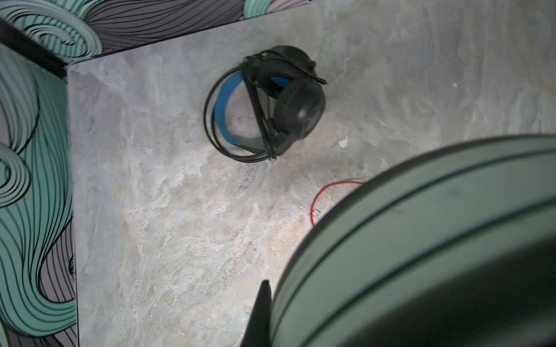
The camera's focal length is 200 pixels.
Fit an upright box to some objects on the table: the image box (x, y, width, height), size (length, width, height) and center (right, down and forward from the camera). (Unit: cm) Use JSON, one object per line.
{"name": "black headphones", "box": [203, 46, 124, 117], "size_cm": [21.0, 17.0, 10.1], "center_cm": [-3.3, -10.8, 35.0]}

